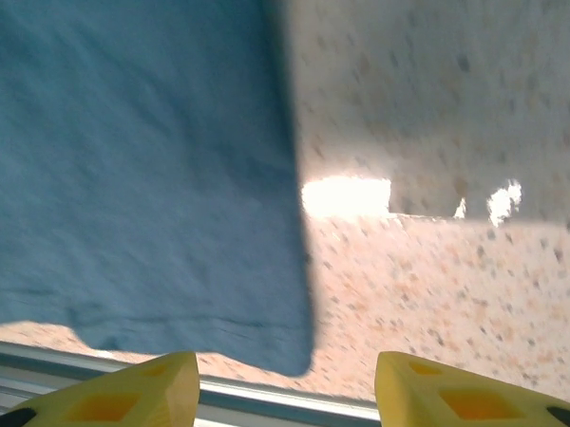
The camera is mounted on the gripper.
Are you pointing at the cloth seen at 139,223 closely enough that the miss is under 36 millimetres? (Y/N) N
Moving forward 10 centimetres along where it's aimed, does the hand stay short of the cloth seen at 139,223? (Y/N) N
